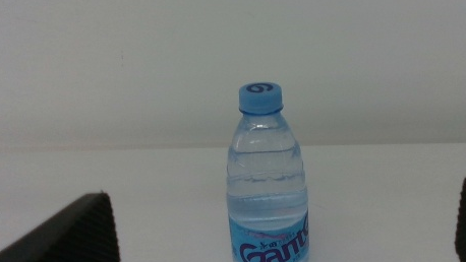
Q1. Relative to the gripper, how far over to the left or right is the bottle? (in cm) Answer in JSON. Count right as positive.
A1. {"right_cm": -1}

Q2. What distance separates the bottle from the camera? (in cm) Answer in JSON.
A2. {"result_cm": 33}

